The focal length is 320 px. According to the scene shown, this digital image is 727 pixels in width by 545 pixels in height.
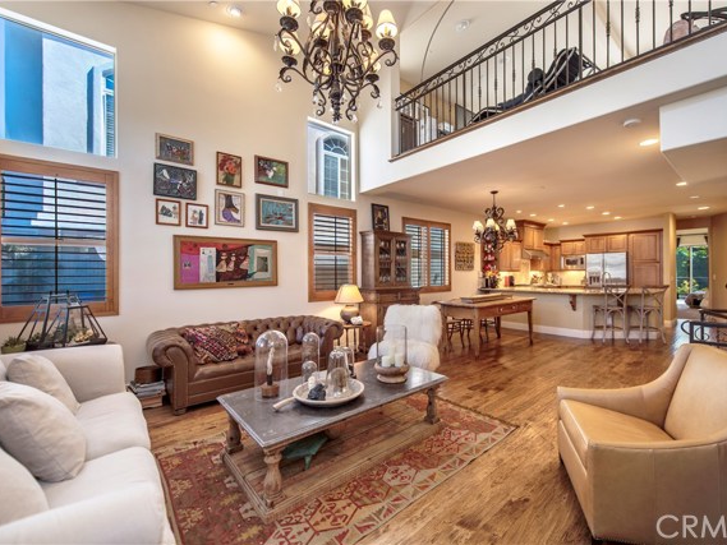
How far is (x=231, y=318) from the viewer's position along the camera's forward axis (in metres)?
4.24

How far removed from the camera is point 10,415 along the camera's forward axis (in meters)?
1.33

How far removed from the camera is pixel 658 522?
133 centimetres

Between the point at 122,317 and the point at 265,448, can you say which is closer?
the point at 265,448

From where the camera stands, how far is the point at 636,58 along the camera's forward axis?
255 centimetres

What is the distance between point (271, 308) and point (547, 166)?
4.19 m

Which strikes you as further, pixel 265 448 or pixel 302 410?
pixel 302 410

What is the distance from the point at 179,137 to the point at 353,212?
2587 mm

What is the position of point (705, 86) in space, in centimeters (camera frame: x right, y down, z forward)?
(260, -142, 231)

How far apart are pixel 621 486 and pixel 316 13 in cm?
334

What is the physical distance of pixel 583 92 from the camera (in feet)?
9.39

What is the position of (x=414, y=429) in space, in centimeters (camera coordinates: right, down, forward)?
(41, 123, 250)

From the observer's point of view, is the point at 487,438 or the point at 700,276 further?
the point at 700,276

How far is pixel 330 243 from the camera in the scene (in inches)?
203

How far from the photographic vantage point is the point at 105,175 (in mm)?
3501

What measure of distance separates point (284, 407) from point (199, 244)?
271 centimetres

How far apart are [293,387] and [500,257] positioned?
7.00 m

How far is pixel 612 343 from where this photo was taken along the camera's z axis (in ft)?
18.4

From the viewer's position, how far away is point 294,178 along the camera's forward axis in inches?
188

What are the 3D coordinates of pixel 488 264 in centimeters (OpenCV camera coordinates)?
(313, -19, 783)

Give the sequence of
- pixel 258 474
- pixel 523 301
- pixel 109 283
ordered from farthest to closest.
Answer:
1. pixel 523 301
2. pixel 109 283
3. pixel 258 474

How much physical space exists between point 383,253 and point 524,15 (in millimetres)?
4353

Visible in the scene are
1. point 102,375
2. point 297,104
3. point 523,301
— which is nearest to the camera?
point 102,375
